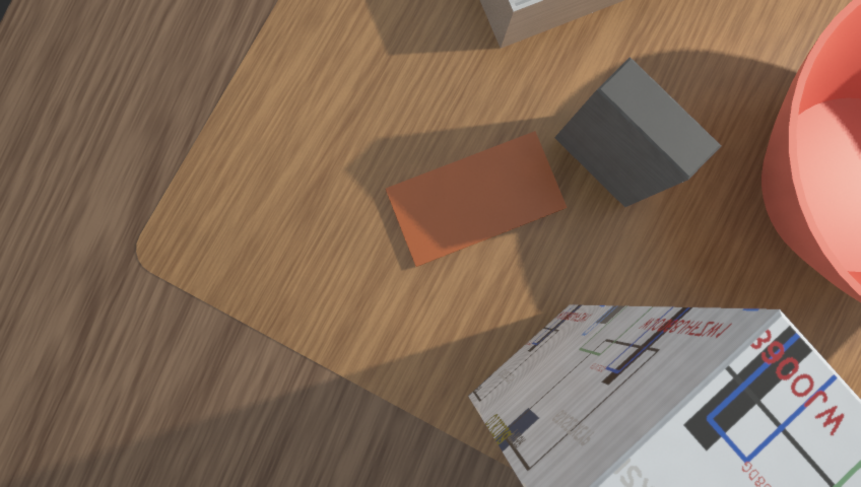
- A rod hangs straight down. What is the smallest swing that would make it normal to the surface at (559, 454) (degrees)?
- ~90 deg
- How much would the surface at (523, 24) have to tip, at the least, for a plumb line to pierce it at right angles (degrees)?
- ~90 deg
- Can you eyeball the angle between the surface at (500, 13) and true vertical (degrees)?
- ~0 deg
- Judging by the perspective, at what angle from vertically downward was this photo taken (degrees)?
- ~5 deg
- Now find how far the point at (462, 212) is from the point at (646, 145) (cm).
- ~8 centimetres
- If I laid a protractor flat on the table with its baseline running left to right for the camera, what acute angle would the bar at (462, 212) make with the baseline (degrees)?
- ~22 deg
